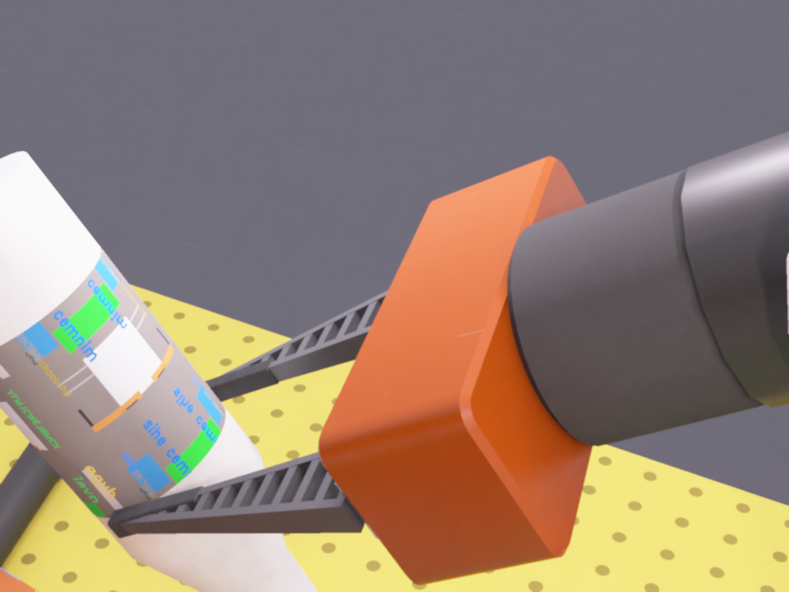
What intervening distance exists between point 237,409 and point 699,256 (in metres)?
0.497

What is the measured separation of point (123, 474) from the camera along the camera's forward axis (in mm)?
437

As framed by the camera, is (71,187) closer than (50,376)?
No

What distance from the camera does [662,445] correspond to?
170.5 centimetres

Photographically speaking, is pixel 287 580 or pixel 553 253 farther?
pixel 287 580

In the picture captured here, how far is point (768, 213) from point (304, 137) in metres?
2.084

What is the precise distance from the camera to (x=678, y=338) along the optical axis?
13.10 inches

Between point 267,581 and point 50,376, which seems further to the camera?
point 267,581

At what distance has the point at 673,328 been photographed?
0.332 m

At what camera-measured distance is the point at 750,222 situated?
0.321 m

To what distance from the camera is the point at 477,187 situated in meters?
0.431

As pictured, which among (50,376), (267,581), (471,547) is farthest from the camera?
(267,581)

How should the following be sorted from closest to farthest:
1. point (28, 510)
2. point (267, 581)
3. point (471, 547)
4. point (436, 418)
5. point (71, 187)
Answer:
point (436, 418) → point (471, 547) → point (267, 581) → point (28, 510) → point (71, 187)

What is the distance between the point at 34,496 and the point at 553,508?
1.375 ft

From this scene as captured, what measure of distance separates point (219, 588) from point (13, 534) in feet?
0.793

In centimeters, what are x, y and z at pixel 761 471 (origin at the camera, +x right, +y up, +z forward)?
(47.3, -22.6, 166.8)

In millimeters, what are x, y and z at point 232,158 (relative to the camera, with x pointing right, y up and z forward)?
(-289, 245, 2302)

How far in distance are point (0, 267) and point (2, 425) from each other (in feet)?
1.284

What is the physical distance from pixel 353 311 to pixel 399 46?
2.293 m

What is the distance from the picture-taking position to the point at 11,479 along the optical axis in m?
0.693

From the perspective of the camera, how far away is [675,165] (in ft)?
7.594

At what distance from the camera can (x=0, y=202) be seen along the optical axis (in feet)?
1.324

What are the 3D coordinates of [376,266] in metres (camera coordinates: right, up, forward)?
(-0.028, 0.046, 2.032)
